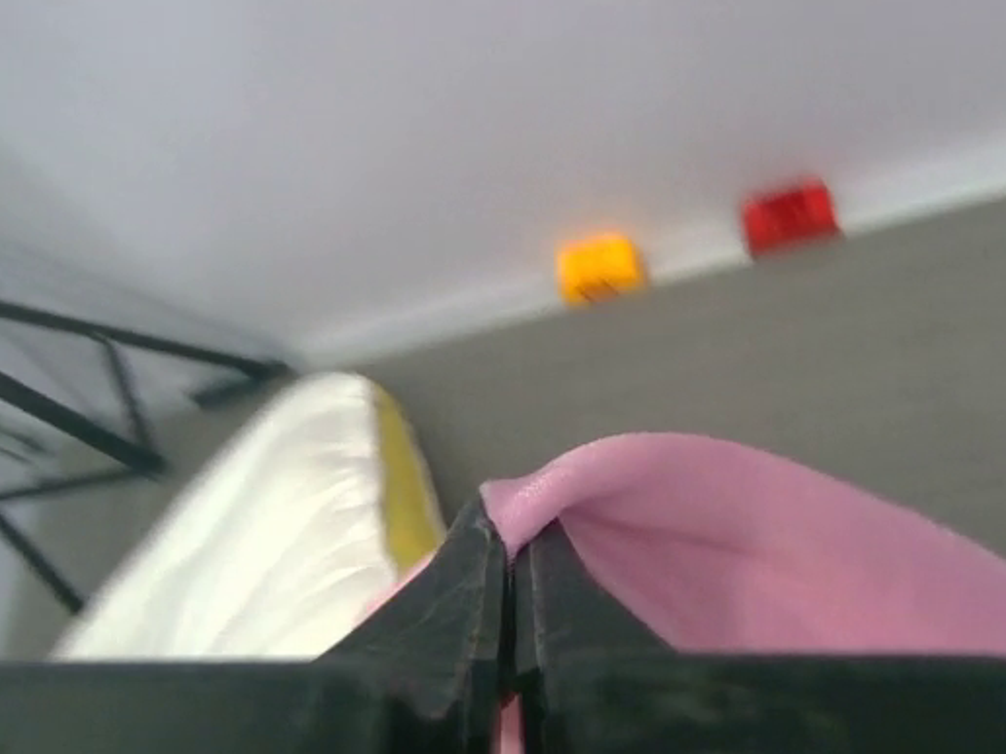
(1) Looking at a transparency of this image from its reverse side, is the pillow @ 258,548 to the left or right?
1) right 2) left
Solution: 1
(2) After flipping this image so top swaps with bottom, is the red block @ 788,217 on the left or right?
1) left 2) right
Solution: 2
